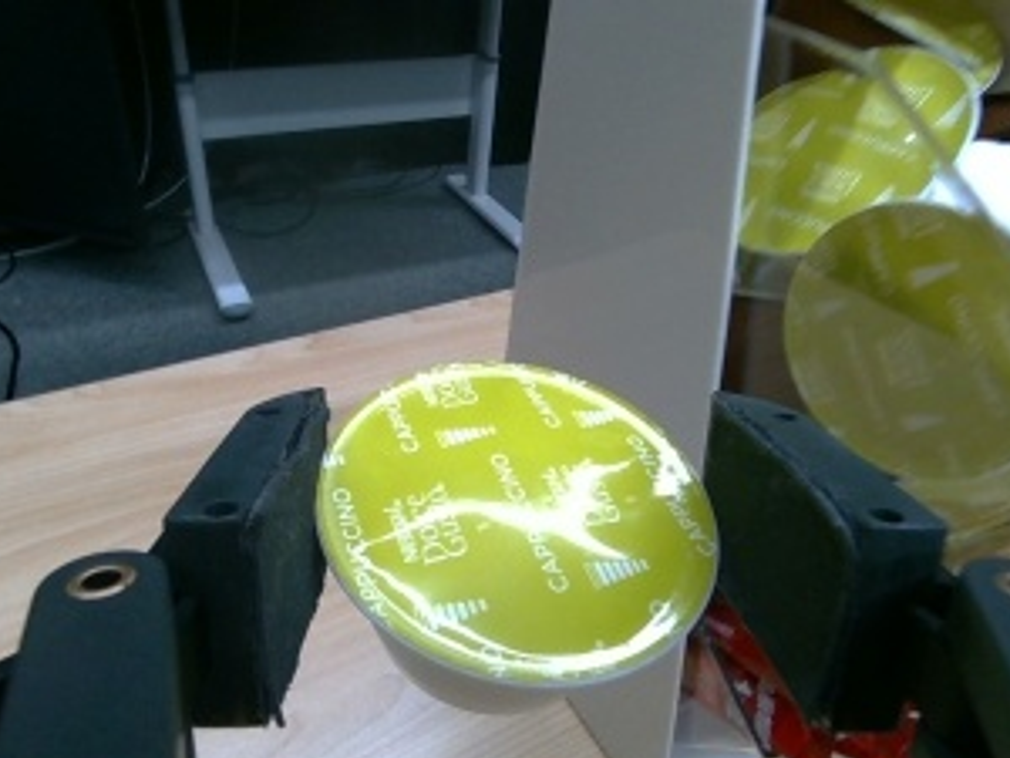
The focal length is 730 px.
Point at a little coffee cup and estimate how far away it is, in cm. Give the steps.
Pixel: (516, 513)
Edges: (321, 525), (715, 525)
Span in the image = 715 - 321 = 394 px
True span ≈ 4.8 cm
Distance = focal length * true span / span in the image = 730 * 4.8 / 394 = 8.9 cm
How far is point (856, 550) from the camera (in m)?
0.068
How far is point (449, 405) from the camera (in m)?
0.100
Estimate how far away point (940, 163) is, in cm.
14.2
